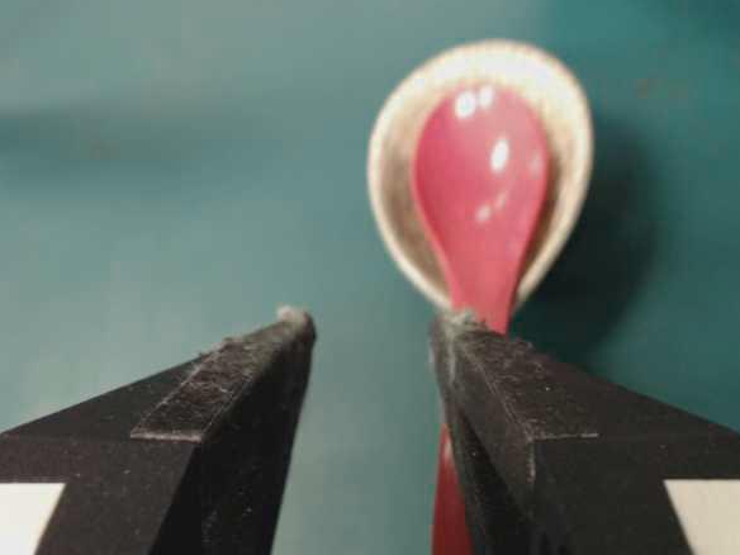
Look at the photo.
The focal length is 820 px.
Depth comparison of the surface at x=48, y=397 and the pink spoon at x=479, y=186: the farther is the surface at x=48, y=397.
Straight-line distance, the surface at x=465, y=197 to the small speckled dish at x=390, y=167: 25mm.
The camera is separated from the small speckled dish at x=390, y=167 by 248mm.
As the crow flies, the surface at x=198, y=330 to the pink spoon at x=479, y=186 is 104mm.
From the camera's viewpoint, the farther of the surface at x=679, y=497 and the surface at x=200, y=183 is the surface at x=200, y=183.
